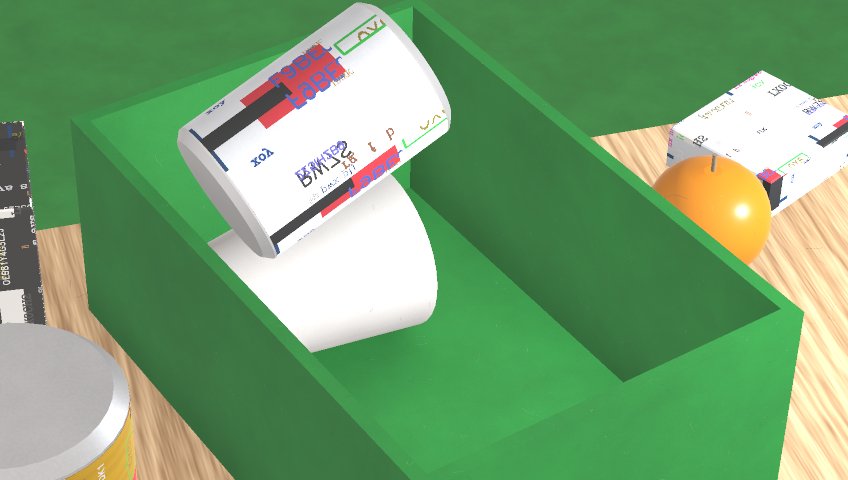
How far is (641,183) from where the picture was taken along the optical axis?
1054 millimetres

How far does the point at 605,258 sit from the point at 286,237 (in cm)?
16.1

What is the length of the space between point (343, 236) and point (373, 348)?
0.259ft

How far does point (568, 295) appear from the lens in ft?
3.729

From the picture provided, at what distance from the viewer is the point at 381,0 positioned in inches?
114.34

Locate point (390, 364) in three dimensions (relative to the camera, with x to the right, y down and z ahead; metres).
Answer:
(-0.017, 0.062, 1.128)

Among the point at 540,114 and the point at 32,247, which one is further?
the point at 540,114

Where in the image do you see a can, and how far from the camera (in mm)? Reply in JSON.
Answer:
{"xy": [315, 129], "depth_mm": 1022}

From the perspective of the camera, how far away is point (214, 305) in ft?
3.323

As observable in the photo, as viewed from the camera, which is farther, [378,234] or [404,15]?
[404,15]

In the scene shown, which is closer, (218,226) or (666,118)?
(218,226)

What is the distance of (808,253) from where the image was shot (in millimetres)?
1207

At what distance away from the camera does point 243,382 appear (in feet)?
3.332

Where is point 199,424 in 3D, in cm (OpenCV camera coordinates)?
(-10.7, 8.8, 108.2)

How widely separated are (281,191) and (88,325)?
0.594 ft

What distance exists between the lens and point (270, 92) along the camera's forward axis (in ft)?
3.377

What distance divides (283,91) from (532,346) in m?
0.203

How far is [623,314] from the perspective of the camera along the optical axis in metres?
1.098
